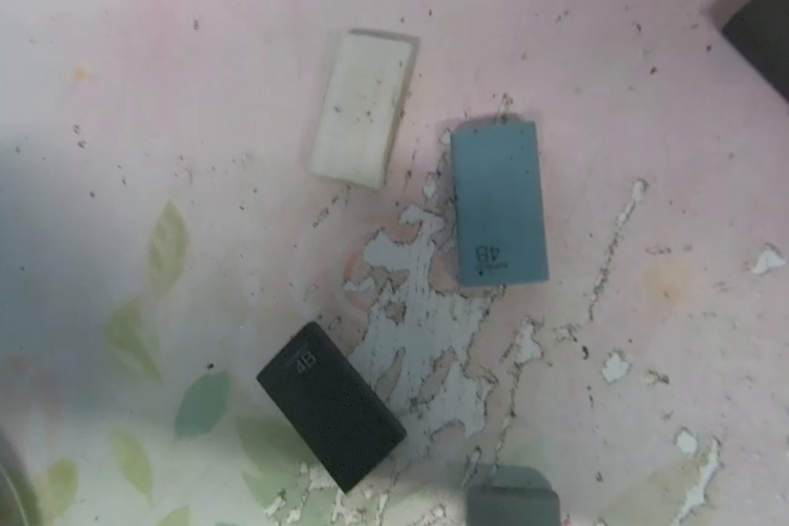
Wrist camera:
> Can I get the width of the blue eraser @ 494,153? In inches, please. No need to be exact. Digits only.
1
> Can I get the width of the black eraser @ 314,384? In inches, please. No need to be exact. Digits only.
1
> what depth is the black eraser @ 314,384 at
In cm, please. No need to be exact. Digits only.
16
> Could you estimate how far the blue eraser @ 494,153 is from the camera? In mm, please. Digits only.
148
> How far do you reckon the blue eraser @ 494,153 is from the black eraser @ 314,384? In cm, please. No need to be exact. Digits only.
8
